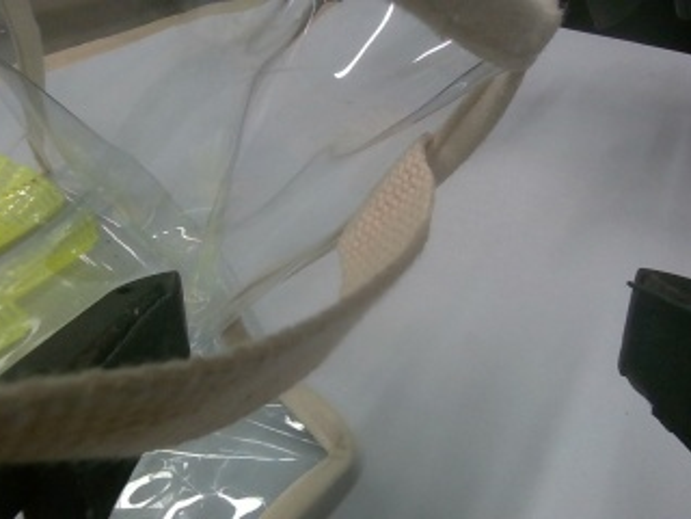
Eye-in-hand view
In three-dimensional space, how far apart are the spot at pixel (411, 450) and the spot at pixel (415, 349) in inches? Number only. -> 1.8
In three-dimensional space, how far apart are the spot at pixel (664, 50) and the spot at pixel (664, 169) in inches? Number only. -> 10.8
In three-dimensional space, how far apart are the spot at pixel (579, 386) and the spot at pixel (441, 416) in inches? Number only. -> 2.4
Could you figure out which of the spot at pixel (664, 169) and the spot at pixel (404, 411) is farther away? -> spot at pixel (664, 169)
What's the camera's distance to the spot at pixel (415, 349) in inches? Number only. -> 7.8
